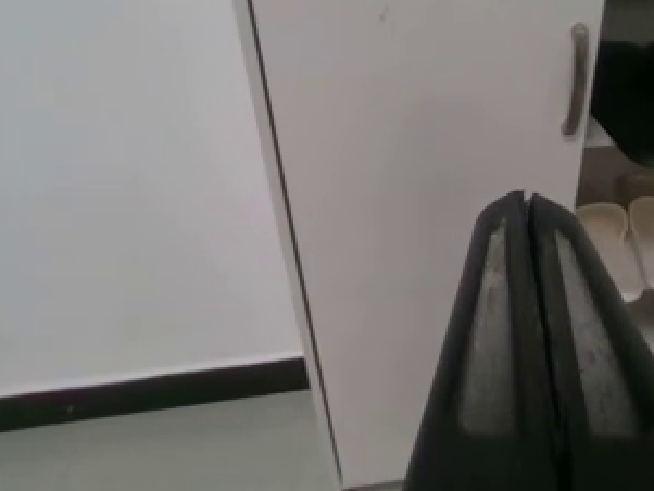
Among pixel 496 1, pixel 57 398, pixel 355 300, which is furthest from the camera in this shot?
pixel 57 398

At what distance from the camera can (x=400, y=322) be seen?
0.661m

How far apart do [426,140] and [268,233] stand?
0.432 m

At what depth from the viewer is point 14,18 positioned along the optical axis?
0.754 meters

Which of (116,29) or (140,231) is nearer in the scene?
(116,29)

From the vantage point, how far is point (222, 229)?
0.930 metres

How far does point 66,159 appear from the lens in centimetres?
85.6

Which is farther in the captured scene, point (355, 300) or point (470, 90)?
point (355, 300)

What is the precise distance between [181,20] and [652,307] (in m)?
0.712

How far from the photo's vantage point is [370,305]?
641mm

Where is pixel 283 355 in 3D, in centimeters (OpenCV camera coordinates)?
(-5.9, 16.2, 109.1)

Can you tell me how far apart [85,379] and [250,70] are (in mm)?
741

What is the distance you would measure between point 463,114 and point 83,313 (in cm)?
66.9

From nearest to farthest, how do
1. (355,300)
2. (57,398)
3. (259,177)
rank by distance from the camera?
(355,300) < (259,177) < (57,398)

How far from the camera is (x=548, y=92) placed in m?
0.511

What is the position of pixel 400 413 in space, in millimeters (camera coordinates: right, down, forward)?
(80, 179, 757)

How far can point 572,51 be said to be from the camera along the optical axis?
0.489m

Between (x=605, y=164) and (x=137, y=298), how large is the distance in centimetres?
63.0

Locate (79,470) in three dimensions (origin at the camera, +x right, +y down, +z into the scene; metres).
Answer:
(-0.337, 0.315, 1.082)

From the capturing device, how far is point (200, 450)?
3.534ft

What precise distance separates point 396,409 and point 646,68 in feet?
1.421

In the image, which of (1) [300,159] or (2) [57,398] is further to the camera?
(2) [57,398]

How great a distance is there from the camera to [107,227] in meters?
0.920
